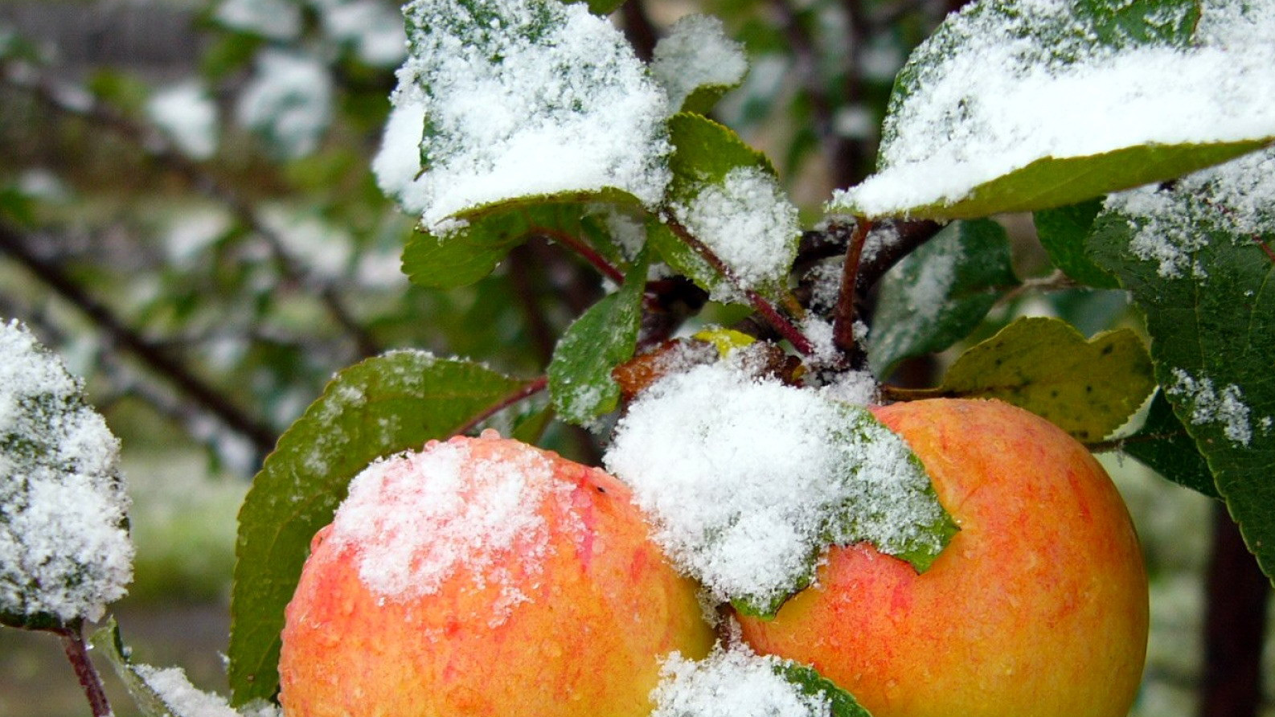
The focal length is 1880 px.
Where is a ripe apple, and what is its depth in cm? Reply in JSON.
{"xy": [477, 669], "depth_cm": 25.6}
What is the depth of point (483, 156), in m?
0.273
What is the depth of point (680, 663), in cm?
26.7
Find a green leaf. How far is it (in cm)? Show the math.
Location: (323, 478)
Edge pixels: (231, 694), (428, 355)
Size in the image = sqrt((428 - 231)**2 + (694 - 355)**2) = 392 px
Physical size ~ 6.3 cm
Distance from the camera = focal length * physical size / size in the image = 1880 * 6.3 / 392 = 30.2 cm
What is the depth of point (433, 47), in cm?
28.1
